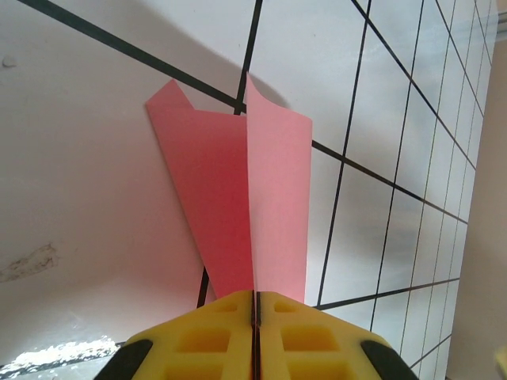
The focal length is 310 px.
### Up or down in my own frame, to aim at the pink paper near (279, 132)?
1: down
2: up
2

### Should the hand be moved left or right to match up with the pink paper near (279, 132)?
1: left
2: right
2

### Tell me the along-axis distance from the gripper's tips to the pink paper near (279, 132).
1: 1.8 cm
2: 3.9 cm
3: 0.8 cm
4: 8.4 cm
4

